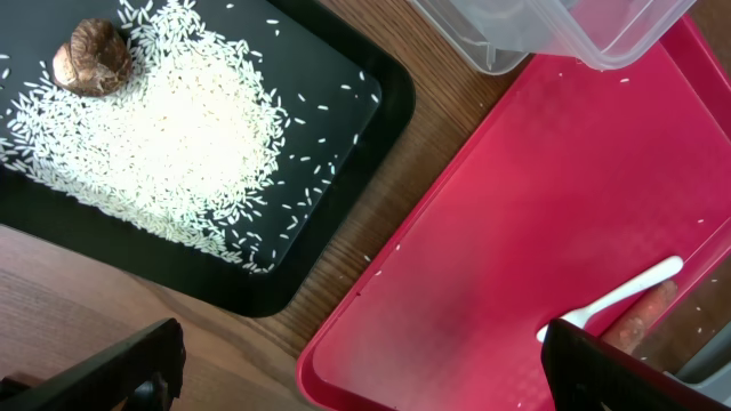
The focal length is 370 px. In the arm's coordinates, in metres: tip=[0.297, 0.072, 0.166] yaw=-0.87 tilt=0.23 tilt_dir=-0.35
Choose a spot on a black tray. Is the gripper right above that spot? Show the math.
Black tray: at (39, 211)
Where the gripper would land: (315, 170)
Gap right in the picture ≈ -0.166 m
Gap up in the picture ≈ -0.014 m
Picture right, in the arm's axes = (cos(yaw), sin(yaw)) = (cos(-0.87), sin(-0.87)) = (0.645, -0.764)
Picture up, in the arm's axes = (-sin(yaw), cos(yaw)) = (0.764, 0.645)
Move = gap right × picture right + gap up × picture up = -0.166 × (0.645, -0.764) + (-0.014) × (0.764, 0.645) = (-0.118, 0.118) m
New position = tip + move = (0.297, 0.072) + (-0.118, 0.118) = (0.179, 0.190) m
Length of the move = √((-0.118)² + 0.118²) = 0.167 m
Lined up (within 0.02 m)? 0.167 ≥ 0.02, so no
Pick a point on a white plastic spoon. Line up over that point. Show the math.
White plastic spoon: at (660, 272)
Where the gripper would land: (315, 170)
Gap right in the picture ≈ 0.329 m
Gap up in the picture ≈ -0.113 m
Picture right, in the arm's axes = (cos(yaw), sin(yaw)) = (cos(-0.87), sin(-0.87)) = (0.645, -0.764)
Picture up, in the arm's axes = (-sin(yaw), cos(yaw)) = (0.764, 0.645)
Move = gap right × picture right + gap up × picture up = 0.329 × (0.645, -0.764) + (-0.113) × (0.764, 0.645) = (0.126, -0.324) m
New position = tip + move = (0.297, 0.072) + (0.126, -0.324) = (0.423, -0.252) m
Length of the move = √(0.126² + (-0.324)²) = 0.348 m
Lined up before moving (within 0.02 m)? 0.348 ≥ 0.02, so no
